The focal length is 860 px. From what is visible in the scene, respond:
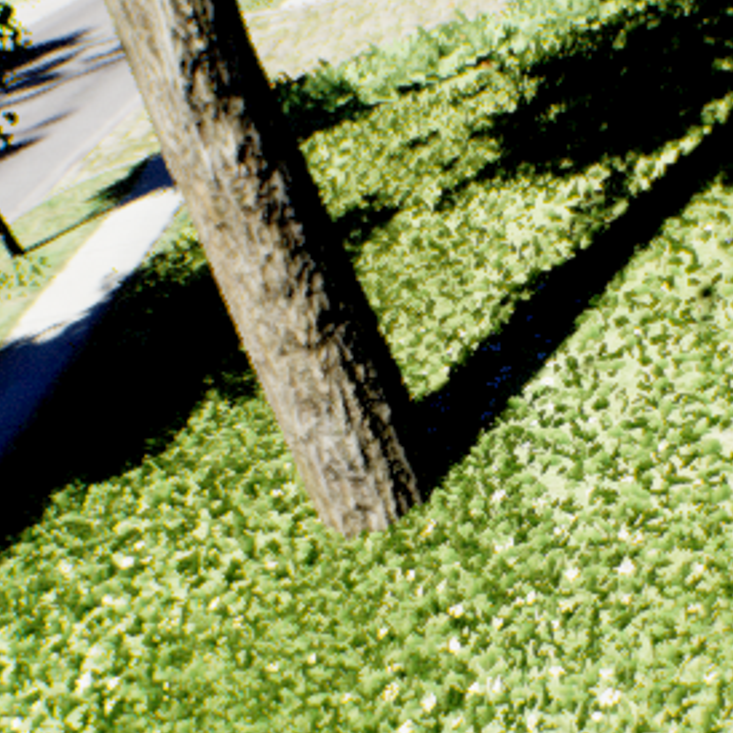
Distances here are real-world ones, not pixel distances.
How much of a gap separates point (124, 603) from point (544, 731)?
327cm

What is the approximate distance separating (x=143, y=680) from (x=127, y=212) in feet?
29.9

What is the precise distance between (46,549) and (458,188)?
5.27 metres

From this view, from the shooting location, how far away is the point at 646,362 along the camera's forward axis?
17.9ft

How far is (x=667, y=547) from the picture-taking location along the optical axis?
4.15m

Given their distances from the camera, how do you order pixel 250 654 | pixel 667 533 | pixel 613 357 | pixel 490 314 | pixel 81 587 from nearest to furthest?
pixel 667 533 < pixel 250 654 < pixel 613 357 < pixel 81 587 < pixel 490 314

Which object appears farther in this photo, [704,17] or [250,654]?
[704,17]

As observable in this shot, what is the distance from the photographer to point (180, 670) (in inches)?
202

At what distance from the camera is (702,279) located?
19.5ft

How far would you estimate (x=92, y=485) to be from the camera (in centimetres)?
733

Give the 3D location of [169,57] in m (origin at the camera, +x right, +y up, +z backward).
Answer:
(-0.80, 1.31, -4.02)

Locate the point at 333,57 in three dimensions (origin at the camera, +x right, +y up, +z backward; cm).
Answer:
(-48, 595, -1757)

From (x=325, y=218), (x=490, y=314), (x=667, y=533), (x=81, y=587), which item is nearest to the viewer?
(x=667, y=533)

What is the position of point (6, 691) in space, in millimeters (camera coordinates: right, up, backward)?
(-2173, -2050, -5718)

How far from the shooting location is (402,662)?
444 cm

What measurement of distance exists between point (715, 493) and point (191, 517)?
373cm

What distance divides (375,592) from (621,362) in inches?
88.1

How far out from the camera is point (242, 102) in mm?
4160

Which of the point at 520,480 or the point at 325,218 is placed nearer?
the point at 325,218

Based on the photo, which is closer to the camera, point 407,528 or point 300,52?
point 407,528

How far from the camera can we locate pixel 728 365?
5106mm

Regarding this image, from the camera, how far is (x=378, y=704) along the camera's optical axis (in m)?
4.25

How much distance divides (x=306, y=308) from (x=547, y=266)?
3.18m
